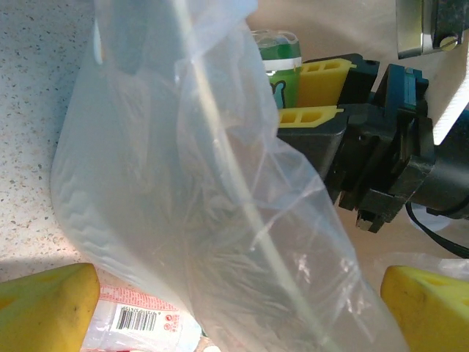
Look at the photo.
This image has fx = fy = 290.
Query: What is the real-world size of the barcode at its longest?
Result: ~3.5 cm.
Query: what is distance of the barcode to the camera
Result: ~26.0 cm.
